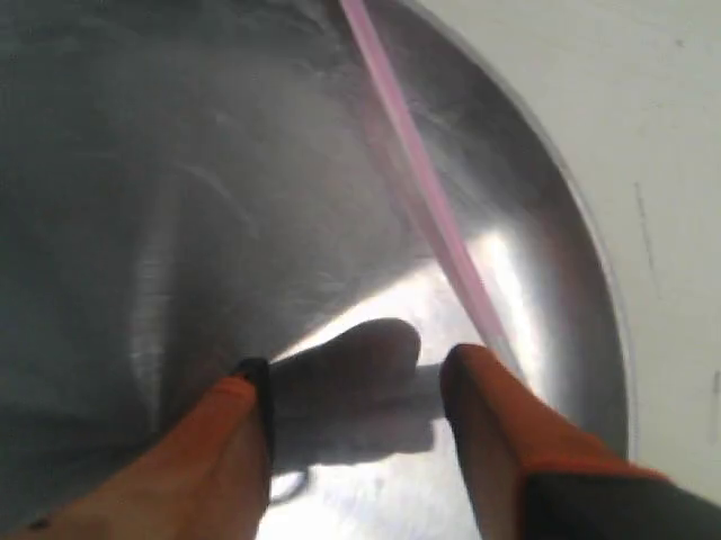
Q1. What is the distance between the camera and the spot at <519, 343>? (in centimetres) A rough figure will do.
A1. 16cm

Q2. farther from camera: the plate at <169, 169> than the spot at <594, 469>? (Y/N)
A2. Y

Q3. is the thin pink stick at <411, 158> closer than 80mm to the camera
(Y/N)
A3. N

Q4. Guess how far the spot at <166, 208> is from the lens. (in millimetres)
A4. 144mm

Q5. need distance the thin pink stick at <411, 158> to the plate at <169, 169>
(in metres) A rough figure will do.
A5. 0.07m

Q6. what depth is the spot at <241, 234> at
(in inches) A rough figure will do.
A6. 6in

